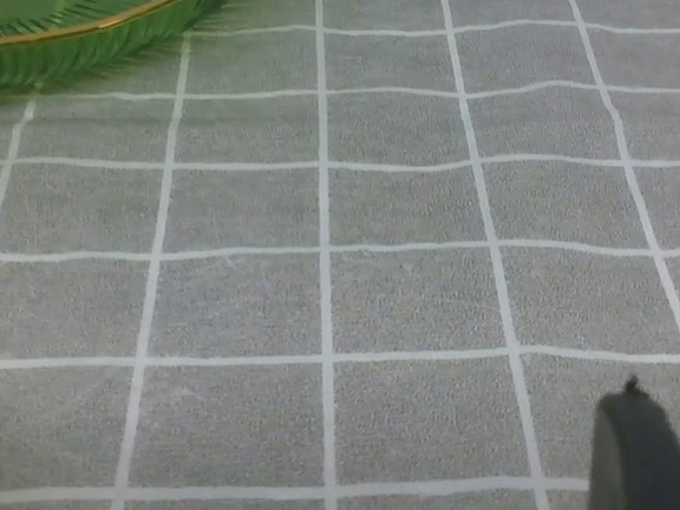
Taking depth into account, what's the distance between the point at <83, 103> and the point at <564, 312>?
180 mm
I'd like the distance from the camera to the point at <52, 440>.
271 mm
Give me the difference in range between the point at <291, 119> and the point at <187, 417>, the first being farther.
89 mm
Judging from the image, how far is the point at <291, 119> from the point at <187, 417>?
127 mm
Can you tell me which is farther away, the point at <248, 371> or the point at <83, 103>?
the point at <83, 103>
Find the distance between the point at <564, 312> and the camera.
303 mm
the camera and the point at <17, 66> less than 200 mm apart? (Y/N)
N
